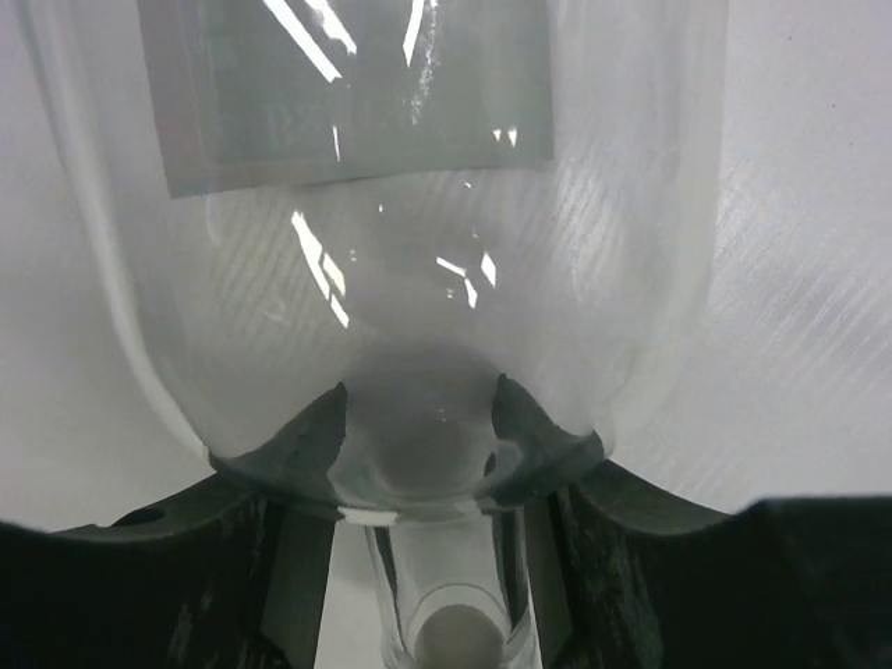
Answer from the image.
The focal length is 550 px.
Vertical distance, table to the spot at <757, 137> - 0 cm.
